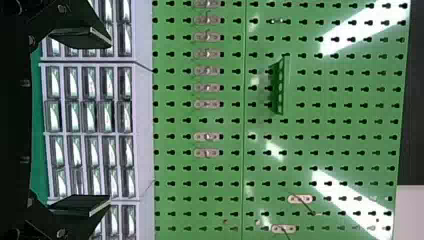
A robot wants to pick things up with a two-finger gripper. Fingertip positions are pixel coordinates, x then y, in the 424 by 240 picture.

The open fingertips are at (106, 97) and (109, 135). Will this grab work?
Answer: Yes

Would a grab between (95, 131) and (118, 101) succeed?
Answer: No

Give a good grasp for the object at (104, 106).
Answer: [[106, 135], [107, 97]]

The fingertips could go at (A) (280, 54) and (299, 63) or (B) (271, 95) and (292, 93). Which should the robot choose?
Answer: B

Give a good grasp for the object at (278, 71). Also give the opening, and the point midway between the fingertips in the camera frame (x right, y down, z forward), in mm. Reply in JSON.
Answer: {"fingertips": [[271, 88], [293, 91]], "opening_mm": 63, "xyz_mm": [199, -92, 618]}

